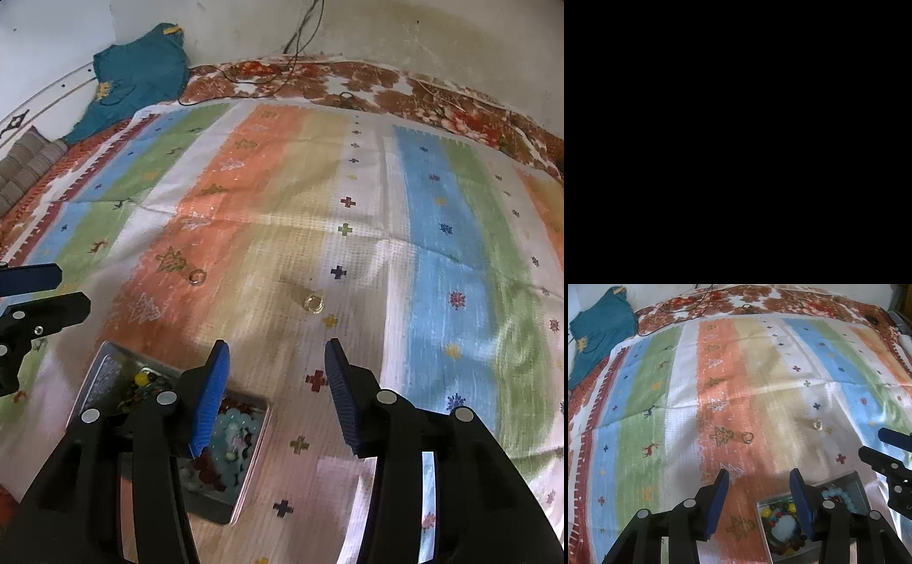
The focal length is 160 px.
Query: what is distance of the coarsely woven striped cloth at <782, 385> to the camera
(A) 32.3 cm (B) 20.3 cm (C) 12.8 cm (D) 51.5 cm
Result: A
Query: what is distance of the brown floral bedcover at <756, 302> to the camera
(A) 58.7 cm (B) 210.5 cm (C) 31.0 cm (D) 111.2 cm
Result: A
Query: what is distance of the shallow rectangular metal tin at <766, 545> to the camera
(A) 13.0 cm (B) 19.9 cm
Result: A
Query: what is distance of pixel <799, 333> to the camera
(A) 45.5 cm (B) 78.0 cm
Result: A
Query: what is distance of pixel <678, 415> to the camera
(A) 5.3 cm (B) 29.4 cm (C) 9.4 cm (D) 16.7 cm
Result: B
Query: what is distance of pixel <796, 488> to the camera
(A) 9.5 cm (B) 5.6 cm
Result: A
